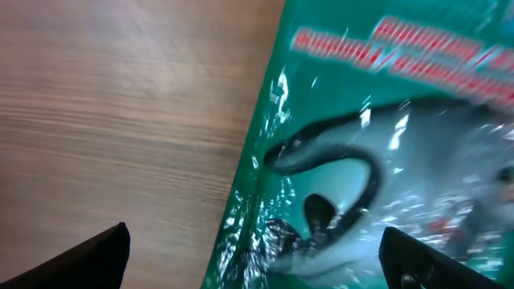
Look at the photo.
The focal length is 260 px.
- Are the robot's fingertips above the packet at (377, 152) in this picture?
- no
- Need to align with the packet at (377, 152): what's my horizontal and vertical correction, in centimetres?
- right by 5.4 cm, then up by 2.0 cm
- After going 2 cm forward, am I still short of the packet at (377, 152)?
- yes
